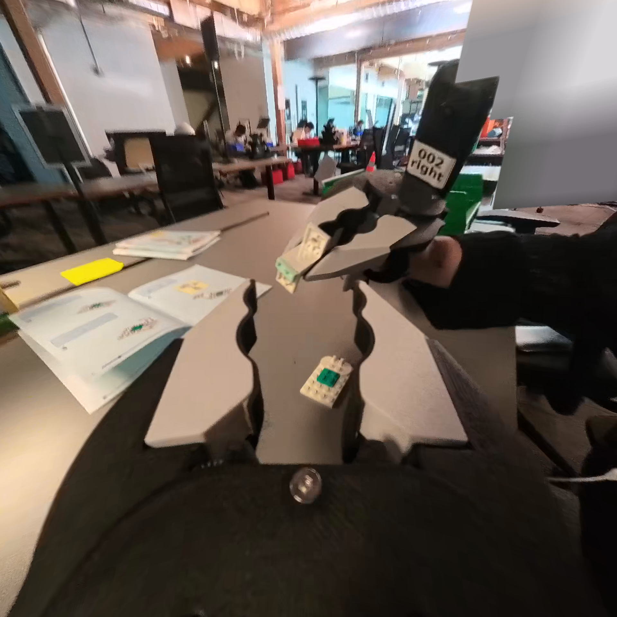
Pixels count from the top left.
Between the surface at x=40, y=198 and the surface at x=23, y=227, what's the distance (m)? 3.077 m
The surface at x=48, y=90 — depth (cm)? 337.9 cm
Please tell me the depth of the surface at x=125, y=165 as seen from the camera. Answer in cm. 221.1 cm
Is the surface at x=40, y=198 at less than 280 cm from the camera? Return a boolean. True
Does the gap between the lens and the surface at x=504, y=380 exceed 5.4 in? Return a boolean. True
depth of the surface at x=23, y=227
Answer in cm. 363.2 cm
